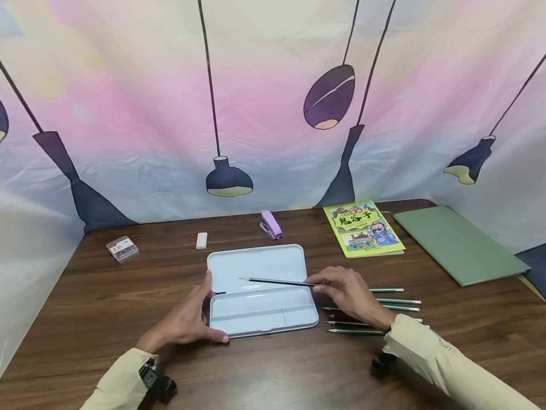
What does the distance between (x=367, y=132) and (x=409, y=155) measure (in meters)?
0.146

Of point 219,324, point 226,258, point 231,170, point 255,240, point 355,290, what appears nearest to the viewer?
point 355,290

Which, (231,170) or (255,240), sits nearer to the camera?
(231,170)

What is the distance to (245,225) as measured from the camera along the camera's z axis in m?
0.729

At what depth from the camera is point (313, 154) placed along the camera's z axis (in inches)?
23.35

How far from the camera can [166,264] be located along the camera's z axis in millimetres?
608

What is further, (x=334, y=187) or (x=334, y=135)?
(x=334, y=187)

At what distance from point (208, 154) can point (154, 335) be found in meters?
0.372

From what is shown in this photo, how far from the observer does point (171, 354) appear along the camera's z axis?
45.9 cm

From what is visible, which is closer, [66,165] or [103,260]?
[66,165]

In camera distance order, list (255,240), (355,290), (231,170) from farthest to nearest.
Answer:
(255,240) > (231,170) > (355,290)

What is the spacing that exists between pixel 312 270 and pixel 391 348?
24.6cm

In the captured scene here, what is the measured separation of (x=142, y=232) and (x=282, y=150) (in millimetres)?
443

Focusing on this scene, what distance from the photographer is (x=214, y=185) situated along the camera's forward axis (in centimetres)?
63.5

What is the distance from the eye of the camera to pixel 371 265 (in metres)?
0.609

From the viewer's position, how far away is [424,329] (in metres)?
0.382

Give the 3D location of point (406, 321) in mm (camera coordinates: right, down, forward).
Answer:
(192, 186, 391)

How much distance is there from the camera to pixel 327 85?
0.473 m

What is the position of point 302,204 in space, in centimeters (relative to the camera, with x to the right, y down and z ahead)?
(8.4, -0.2, 75.9)

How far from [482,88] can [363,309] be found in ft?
1.717

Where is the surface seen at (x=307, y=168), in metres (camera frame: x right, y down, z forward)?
(0.080, -0.093, 0.621)

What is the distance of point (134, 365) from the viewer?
354 mm

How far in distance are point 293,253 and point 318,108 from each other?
324mm
